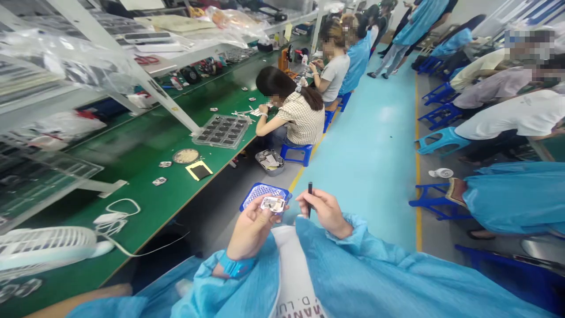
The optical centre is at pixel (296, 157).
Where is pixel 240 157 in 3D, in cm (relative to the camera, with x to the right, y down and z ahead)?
(-62.5, -0.6, 153.1)

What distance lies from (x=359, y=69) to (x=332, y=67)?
27.26 inches

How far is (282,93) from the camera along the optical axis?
2.431 ft

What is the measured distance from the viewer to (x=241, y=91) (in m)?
1.17

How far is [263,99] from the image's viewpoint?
105.2 centimetres

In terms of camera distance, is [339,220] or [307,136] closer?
[339,220]

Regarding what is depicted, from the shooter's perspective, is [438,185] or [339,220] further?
[438,185]

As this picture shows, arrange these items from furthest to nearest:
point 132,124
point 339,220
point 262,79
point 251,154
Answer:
point 251,154 → point 132,124 → point 262,79 → point 339,220

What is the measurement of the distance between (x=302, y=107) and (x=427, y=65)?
14.936 ft

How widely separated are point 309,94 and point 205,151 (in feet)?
2.36

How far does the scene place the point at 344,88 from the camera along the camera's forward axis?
1810mm

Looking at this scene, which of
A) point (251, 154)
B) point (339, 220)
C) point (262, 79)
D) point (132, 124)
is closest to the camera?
point (339, 220)

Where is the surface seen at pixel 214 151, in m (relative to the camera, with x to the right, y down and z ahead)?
(-0.467, -0.049, 0.773)

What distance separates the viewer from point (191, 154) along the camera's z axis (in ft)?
2.43

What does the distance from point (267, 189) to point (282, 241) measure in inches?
24.77

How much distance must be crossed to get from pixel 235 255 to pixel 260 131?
2.406 ft

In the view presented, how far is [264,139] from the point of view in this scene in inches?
56.75

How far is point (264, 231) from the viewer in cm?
29.0

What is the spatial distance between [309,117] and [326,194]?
2.182 feet

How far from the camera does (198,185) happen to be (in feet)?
2.19

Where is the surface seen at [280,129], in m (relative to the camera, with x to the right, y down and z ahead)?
(-0.136, -0.316, 1.148)

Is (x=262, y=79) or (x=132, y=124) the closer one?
(x=262, y=79)

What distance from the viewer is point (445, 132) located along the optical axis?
1673mm
